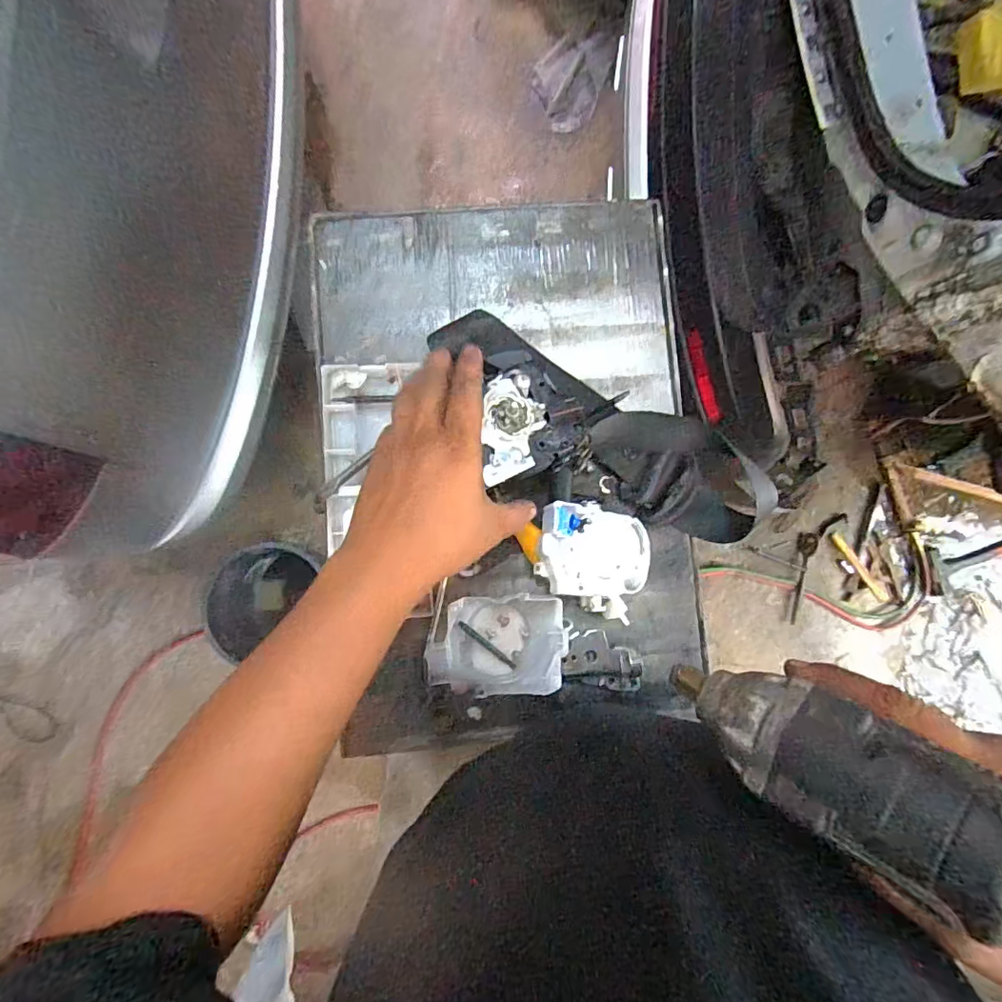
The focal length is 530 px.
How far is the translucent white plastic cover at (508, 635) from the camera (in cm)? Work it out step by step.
Edges: (426, 645), (568, 645)
Physical span ≈ 12.2 cm
Span in the image = 568 − 426 = 142 px
Distance = focal length × physical span / span in the image = 530 × 12.2 / 142 = 45.5 cm
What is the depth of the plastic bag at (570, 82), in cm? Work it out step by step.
Edges: (604, 31), (554, 132)
Physical span ≈ 32.1 cm
Span in the image = √((604 − 554)² + (132 − 31)²) = 113 px
Distance = focal length × physical span / span in the image = 530 × 32.1 / 113 = 150.6 cm
